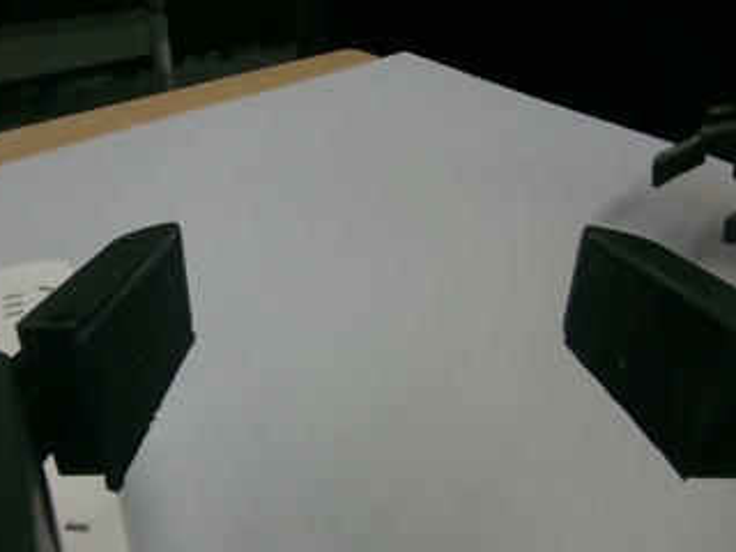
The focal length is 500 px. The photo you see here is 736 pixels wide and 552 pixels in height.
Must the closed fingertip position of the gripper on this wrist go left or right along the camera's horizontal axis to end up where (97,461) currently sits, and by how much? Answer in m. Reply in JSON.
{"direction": "left", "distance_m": 0.044}

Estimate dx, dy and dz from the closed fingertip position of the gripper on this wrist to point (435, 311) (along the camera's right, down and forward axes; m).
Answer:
(0.037, 0.020, 0.199)

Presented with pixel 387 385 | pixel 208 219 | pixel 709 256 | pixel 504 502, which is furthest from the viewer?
pixel 709 256

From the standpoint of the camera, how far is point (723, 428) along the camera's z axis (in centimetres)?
7.4

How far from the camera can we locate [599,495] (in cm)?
23.0

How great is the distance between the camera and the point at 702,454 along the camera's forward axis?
0.249ft

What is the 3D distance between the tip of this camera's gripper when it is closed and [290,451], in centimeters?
14.5

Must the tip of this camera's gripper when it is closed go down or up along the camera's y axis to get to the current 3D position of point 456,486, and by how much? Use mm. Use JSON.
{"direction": "down", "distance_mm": 92}

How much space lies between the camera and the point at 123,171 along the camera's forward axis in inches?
15.29

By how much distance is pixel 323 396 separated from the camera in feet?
0.829

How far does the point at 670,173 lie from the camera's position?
1.247ft

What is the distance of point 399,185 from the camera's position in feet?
1.406

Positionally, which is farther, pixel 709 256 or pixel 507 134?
pixel 507 134

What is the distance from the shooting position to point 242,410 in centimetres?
24.0

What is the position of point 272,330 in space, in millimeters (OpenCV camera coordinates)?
(-55, 31, 283)

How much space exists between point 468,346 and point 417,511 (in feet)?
0.349

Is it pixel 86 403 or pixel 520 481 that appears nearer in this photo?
pixel 86 403

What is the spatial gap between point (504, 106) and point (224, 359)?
487 millimetres

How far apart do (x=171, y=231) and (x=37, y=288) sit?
18.6 cm

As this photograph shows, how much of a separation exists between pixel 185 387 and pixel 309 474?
0.077 m

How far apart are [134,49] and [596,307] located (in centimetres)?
204.2

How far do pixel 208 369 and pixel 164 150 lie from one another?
249 millimetres

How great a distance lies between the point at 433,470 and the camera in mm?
229

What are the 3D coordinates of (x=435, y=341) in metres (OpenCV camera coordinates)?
(0.039, 0.038, 0.292)

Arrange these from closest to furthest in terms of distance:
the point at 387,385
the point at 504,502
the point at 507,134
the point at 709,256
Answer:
the point at 504,502 → the point at 387,385 → the point at 709,256 → the point at 507,134

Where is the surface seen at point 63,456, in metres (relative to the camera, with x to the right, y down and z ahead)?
(-0.045, 0.027, 0.071)
